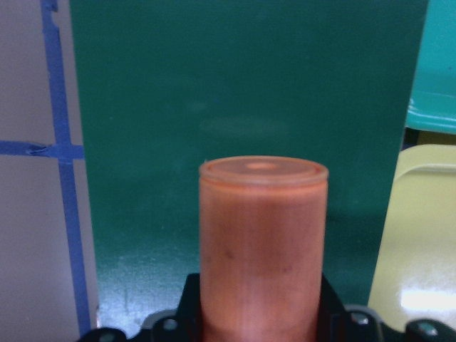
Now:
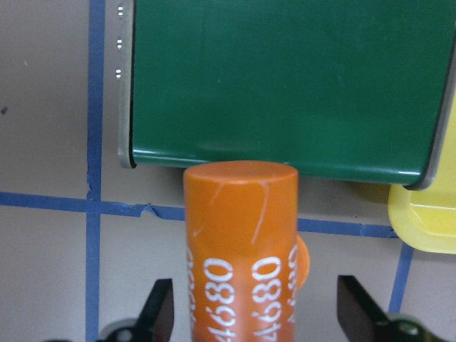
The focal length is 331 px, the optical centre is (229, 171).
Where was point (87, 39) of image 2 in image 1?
[73, 300]
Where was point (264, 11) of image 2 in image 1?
out of view
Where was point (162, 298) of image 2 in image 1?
on the gripper
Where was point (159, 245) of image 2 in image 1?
out of view
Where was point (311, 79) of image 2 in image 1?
out of view
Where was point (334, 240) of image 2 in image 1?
out of view
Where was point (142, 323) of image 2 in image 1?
on the gripper
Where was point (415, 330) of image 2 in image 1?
on the gripper
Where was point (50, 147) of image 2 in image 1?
out of view
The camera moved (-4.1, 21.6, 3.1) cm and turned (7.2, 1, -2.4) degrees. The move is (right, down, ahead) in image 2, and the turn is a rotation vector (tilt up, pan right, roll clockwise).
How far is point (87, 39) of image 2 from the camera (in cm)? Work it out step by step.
In image 1: (73, 300)
Lens distortion: small
Corrected for the turn = (73, 300) rotated by (-7.2, -1, 2.4) degrees = (50, 345)
Parallax in y = 345 - 39 = 306 px
Pixels from centre = 345 - 171 = 174 px
Depth = (focal length · move down - pixels from centre · move ahead) / parallax = (331 · 21.6 - 174 · 3.1) / 306 = (7149.6 - 539.4) / 306 = 6610.2 / 306 = 21.6 cm
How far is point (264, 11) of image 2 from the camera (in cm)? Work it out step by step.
In image 1: out of view, so can't triangulate
Depth ≈ 15.2 cm
